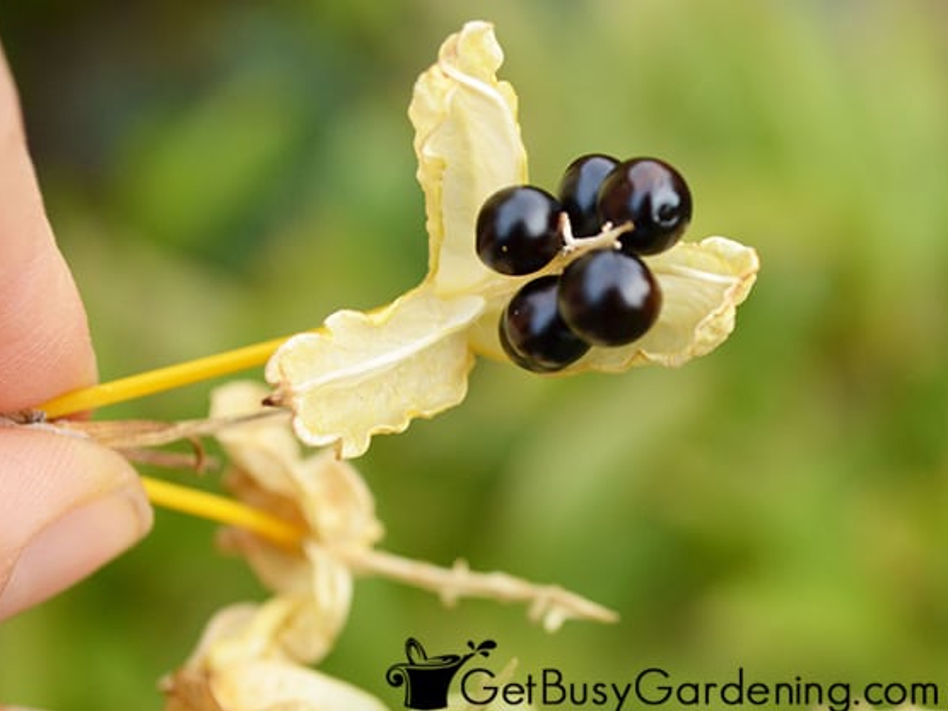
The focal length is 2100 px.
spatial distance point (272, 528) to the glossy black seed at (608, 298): 37 mm
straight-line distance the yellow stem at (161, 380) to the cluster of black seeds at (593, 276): 25 mm
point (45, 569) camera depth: 124 mm
